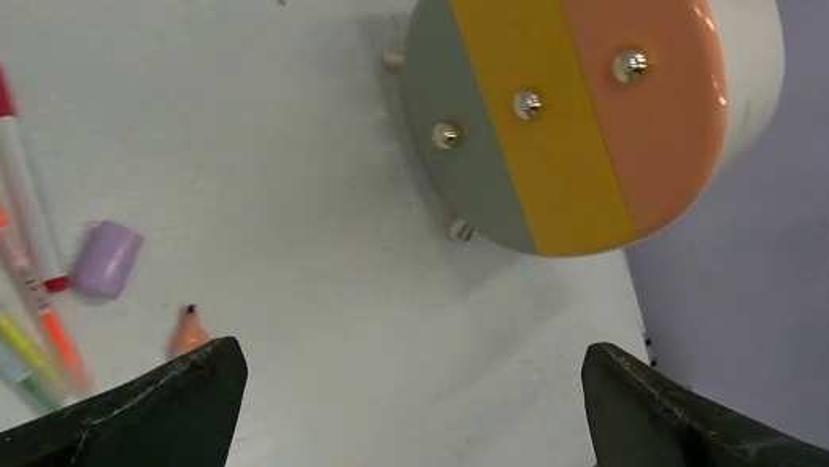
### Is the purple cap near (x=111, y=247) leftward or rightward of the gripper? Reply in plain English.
The side of the gripper that the purple cap near (x=111, y=247) is on is the left.

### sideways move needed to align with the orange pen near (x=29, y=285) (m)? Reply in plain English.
The left/right gap between the gripper fingers and the orange pen near (x=29, y=285) measures 0.203 m left.

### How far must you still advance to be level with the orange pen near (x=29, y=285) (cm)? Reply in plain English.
The approach depth from the fingertips to the orange pen near (x=29, y=285) is about 11.7 cm.

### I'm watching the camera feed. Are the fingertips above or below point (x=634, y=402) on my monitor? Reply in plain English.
The fingertips appear above point (x=634, y=402) in the image.

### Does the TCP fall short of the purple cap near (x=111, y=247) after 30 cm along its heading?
No

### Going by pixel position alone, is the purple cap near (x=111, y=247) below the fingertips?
No.

